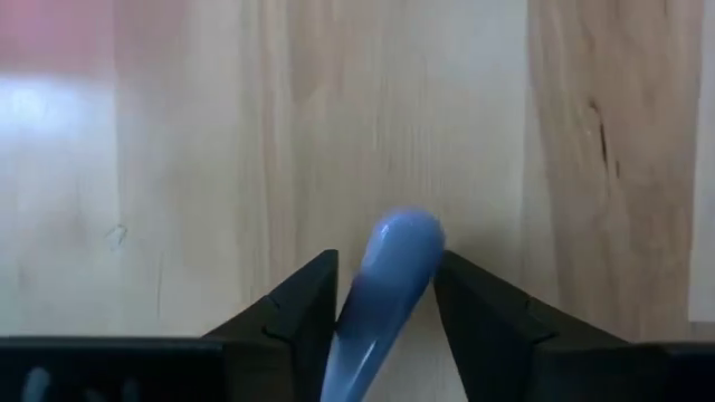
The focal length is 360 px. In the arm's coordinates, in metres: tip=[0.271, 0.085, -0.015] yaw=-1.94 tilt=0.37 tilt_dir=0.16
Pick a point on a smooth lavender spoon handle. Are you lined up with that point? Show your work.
Smooth lavender spoon handle: at (406, 245)
Spot straight below the gripper: (393, 267)
Error right in the picture: about 0.006 m
Error up in the picture: about 0.010 m
Picture right, in the arm's axes = (cos(yaw), sin(yaw)) = (cos(-1.94), sin(-1.94)) = (-0.361, -0.933)
Picture up, in the arm's axes = (-sin(yaw), cos(yaw)) = (0.933, -0.361)
Move = error right * picture right + error up * picture up = 0.006 * (-0.361, -0.933) + 0.010 * (0.933, -0.361) = (0.007, -0.009) m
New position = tip + move = (0.271, 0.085) + (0.007, -0.009) = (0.278, 0.076) m
Distance to move = sqrt(0.007^2 + (-0.009)^2) = 0.011 m
Lined up (within 0.02 m)? 0.011 < 0.02, so yes
